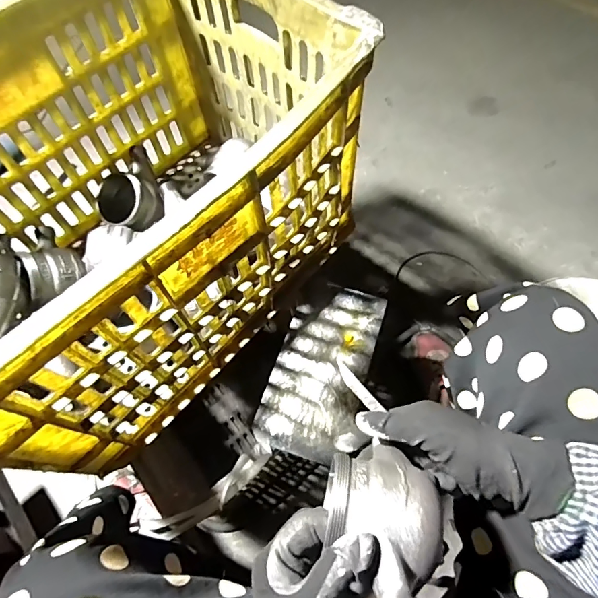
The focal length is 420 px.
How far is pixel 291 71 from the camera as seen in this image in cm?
49.8

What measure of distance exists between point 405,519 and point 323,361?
0.29 meters

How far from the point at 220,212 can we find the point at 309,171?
12.7 cm

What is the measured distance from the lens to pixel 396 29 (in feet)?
4.96

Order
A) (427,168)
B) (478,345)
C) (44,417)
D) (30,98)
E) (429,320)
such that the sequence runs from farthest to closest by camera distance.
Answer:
(427,168) > (429,320) > (30,98) > (478,345) > (44,417)

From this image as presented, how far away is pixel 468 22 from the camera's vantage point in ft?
4.39

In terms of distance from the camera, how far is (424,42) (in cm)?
139.5

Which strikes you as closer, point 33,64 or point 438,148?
point 33,64

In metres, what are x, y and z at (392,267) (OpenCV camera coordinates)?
(0.209, -0.072, 0.940)

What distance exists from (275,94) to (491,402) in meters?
0.46

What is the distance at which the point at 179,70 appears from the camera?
62.9 cm

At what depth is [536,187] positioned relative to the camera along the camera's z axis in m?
1.03

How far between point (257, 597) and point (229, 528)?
0.48 m

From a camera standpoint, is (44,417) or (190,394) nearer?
(44,417)

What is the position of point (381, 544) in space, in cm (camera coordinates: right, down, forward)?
(5.4, 16.0, 27.4)

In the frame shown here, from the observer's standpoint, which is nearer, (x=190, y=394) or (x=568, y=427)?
(x=568, y=427)

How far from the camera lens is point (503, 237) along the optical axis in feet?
3.21

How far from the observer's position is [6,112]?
1.583 ft

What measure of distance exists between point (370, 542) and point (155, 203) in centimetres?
52.2

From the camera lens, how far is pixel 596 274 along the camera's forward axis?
94.2 cm

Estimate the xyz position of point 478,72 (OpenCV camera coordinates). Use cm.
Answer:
(52.4, -66.2, 122.7)

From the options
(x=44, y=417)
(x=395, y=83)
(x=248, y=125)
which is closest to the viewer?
(x=44, y=417)

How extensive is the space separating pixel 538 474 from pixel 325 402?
0.26 metres
